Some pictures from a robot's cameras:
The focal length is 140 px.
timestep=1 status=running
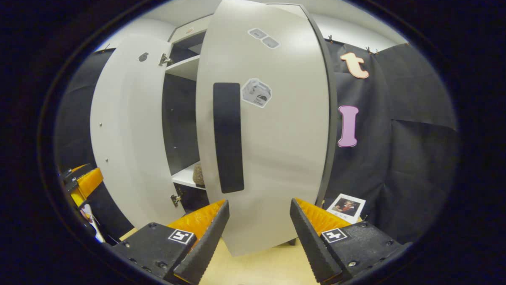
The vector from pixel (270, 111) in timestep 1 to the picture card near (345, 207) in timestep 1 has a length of 25.9 inches.
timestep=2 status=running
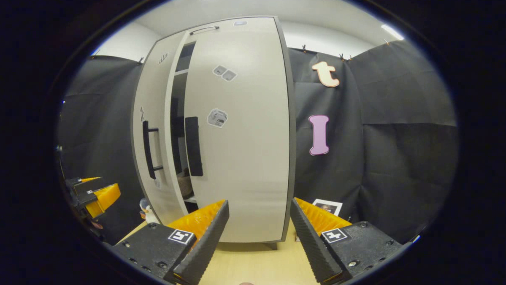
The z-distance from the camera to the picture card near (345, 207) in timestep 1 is 18.9 inches.
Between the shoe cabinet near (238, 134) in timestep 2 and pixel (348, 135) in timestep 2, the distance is 35.5 inches.
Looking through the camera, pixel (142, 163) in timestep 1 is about 11.6 inches away.
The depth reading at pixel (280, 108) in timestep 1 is 8.7 inches.
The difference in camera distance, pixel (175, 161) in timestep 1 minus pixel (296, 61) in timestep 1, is 9.9 inches.
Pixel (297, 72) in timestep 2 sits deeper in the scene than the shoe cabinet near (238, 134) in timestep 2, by 23.0 inches.
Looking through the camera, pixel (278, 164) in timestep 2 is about 12.4 inches away.
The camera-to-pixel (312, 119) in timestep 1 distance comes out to 9.6 inches.
